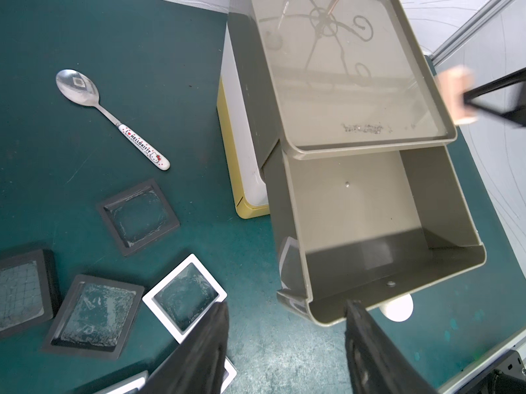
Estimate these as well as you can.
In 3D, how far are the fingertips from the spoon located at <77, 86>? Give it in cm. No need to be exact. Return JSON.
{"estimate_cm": 38}
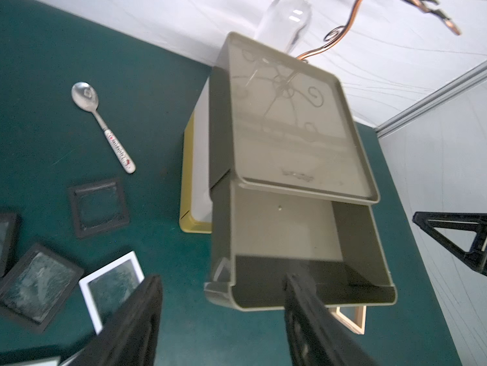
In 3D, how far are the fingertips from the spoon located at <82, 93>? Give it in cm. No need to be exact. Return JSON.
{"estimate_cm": 40}
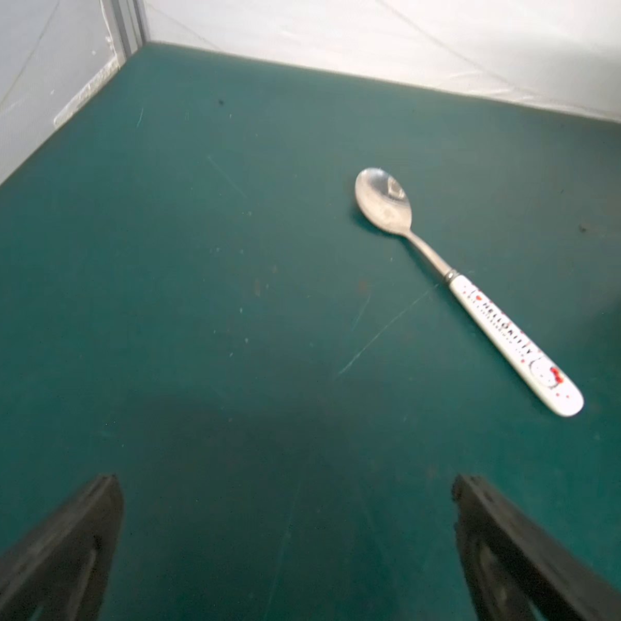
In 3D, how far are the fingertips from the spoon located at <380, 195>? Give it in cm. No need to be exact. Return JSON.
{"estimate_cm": 19}
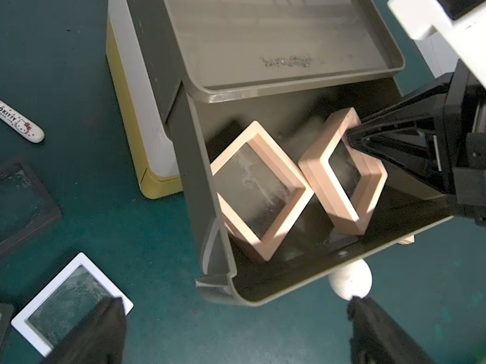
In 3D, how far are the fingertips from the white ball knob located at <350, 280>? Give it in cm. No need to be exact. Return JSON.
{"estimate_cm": 13}
